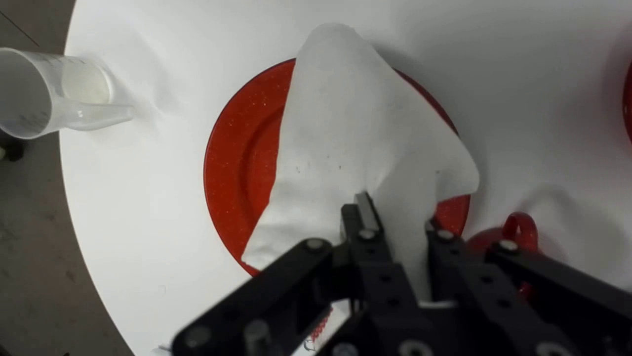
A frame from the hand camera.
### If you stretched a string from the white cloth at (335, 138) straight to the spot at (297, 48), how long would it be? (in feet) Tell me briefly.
The white cloth at (335, 138) and the spot at (297, 48) sit about 0.7 ft from each other.

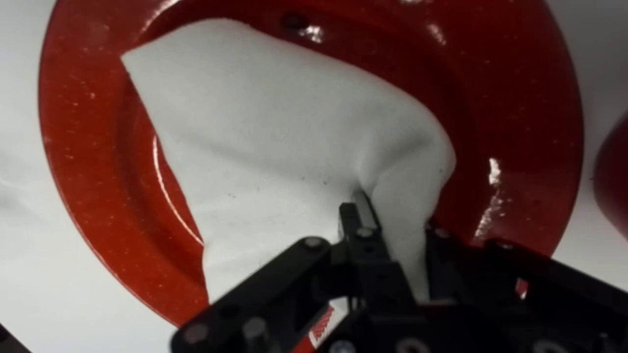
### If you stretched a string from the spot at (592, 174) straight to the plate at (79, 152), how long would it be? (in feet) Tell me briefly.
The spot at (592, 174) and the plate at (79, 152) sit about 0.9 ft from each other.

